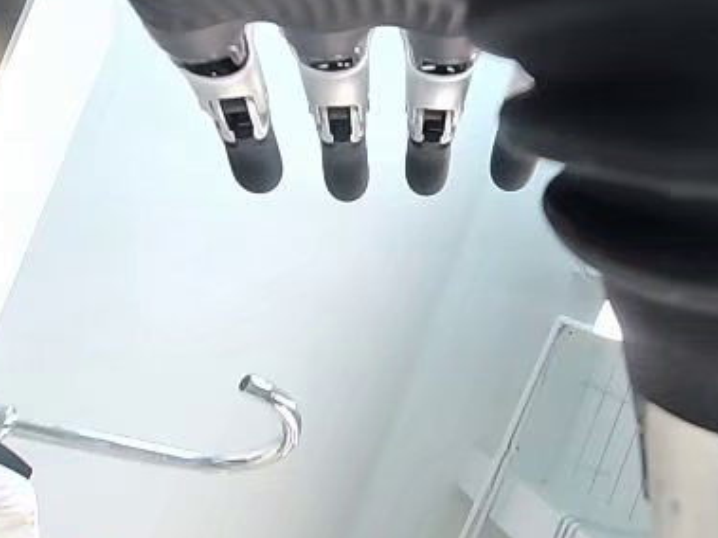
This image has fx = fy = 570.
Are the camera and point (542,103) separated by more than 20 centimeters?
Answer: no
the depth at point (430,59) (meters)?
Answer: 0.142 meters
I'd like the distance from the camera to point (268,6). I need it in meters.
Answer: 0.093 meters
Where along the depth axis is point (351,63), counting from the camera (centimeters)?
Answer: 14.8 centimeters
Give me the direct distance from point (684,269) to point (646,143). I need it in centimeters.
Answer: 1.9 centimeters
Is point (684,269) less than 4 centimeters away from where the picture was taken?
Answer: no
